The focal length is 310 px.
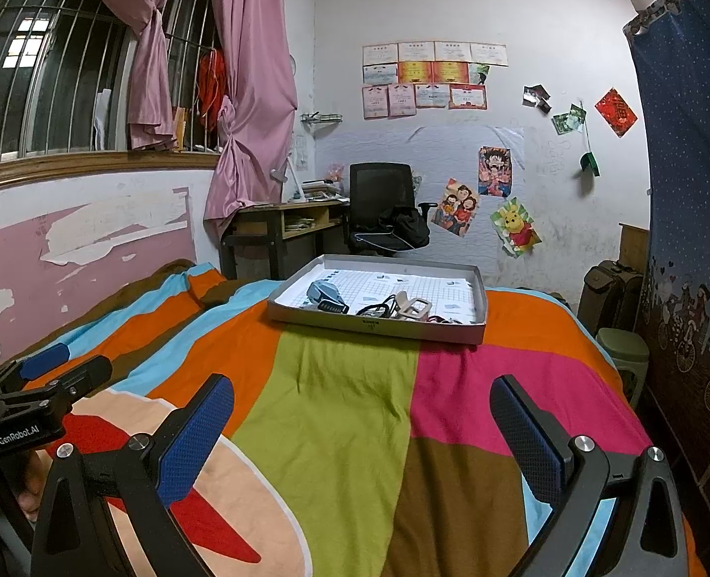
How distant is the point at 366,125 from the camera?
2.145 metres

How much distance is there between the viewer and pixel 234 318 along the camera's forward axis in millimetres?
565

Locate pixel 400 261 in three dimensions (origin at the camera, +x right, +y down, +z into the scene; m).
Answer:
(0.100, -0.059, 0.657)

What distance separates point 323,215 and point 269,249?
54.4 cm

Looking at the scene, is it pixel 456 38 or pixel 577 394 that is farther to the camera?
pixel 456 38

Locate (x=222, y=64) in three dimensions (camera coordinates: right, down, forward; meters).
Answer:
(-0.709, -1.189, 1.186)

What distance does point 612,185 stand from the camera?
1.620 m

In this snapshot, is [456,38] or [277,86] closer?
[277,86]

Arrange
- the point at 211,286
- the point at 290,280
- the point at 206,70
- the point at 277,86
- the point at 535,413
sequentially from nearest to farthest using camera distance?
1. the point at 535,413
2. the point at 290,280
3. the point at 211,286
4. the point at 206,70
5. the point at 277,86

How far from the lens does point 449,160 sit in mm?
2039

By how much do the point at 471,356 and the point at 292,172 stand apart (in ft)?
5.448

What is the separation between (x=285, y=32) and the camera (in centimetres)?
138.6

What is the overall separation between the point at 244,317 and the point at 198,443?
0.492 m

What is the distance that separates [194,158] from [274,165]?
0.602m

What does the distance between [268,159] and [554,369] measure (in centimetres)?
176.8

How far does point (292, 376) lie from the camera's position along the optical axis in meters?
0.426

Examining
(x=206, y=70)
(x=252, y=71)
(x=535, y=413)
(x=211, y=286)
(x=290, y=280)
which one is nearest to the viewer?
(x=535, y=413)

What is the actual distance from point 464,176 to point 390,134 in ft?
2.117

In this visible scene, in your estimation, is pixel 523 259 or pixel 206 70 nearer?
pixel 206 70

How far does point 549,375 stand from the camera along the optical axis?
350 mm

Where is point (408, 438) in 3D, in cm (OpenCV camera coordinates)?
(6.3, 17.8, 32.8)

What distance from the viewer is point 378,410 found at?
367mm

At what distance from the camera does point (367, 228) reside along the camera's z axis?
1.978 meters
